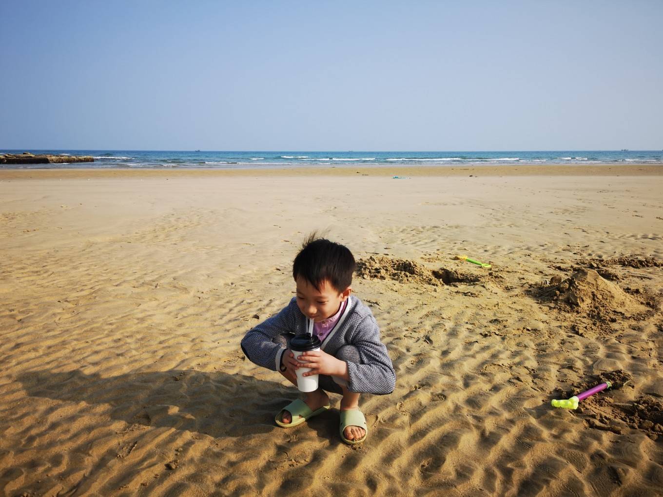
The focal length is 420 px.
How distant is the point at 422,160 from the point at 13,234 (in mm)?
47503

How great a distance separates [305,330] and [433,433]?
1.00 metres

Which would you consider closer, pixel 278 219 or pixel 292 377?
pixel 292 377

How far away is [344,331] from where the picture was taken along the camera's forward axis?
2.42 meters

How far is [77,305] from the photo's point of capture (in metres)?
4.52

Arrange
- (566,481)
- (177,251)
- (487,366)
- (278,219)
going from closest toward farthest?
(566,481)
(487,366)
(177,251)
(278,219)

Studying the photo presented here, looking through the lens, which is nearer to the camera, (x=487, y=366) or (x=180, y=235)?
(x=487, y=366)

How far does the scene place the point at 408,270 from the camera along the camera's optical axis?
18.7ft

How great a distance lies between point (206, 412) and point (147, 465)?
51 centimetres

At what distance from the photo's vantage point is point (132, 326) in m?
4.03

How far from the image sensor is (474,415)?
8.85 ft

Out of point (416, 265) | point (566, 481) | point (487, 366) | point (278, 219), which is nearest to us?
point (566, 481)

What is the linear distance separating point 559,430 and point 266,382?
1946mm

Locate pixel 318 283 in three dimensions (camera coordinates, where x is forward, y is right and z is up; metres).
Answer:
(2.18, -0.07, -0.18)

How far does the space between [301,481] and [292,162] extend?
45.6 metres

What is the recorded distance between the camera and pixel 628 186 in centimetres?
1678

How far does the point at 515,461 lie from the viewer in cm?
230

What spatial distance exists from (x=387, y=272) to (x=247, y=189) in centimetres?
1197

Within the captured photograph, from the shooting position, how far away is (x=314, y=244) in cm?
226

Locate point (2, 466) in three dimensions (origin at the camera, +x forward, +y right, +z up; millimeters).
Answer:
(2225, -1742, -1156)

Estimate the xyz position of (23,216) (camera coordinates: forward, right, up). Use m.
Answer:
(9.70, -7.12, 0.74)

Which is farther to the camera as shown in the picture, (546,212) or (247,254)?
(546,212)

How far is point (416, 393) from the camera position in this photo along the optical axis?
9.71 feet
